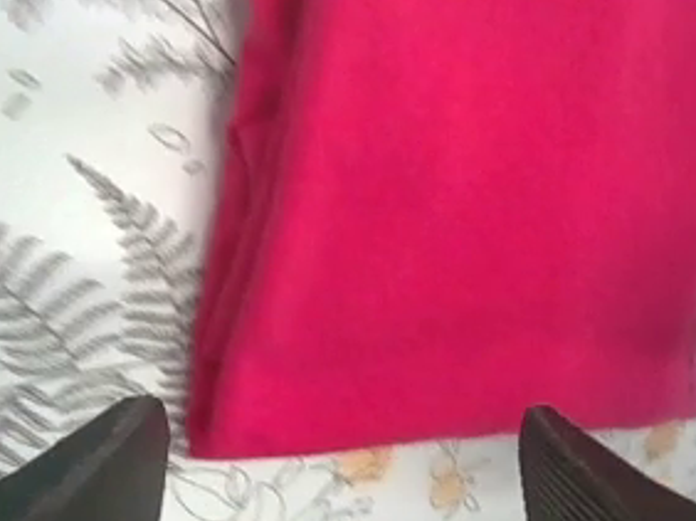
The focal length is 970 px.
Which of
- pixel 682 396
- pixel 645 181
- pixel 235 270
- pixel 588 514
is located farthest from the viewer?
pixel 682 396

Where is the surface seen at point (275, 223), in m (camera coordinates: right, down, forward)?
(-0.016, -0.008, 0.213)

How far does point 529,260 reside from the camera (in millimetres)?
250

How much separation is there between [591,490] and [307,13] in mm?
130

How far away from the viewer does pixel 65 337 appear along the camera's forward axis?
0.703 feet

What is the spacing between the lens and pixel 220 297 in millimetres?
226

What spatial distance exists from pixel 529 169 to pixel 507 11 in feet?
0.131

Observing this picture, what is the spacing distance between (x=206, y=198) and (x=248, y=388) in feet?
0.149

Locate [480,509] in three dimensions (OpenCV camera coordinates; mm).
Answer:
(43, 81, 312)

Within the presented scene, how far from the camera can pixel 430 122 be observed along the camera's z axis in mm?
218

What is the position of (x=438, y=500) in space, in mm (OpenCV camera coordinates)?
(28, 75, 300)

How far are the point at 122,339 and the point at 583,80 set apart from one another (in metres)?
0.128

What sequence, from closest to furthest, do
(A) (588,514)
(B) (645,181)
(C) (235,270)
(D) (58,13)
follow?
(A) (588,514), (D) (58,13), (C) (235,270), (B) (645,181)

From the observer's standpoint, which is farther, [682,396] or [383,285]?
[682,396]

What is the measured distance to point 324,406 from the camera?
0.789 feet

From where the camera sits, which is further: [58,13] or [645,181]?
[645,181]

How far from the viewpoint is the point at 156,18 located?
204mm

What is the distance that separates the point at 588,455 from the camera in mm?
117

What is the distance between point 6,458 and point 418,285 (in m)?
0.104

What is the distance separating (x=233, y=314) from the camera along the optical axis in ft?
0.732

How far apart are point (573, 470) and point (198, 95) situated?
13.3cm

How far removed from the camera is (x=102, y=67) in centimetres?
20.1

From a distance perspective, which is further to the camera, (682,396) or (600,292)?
(682,396)
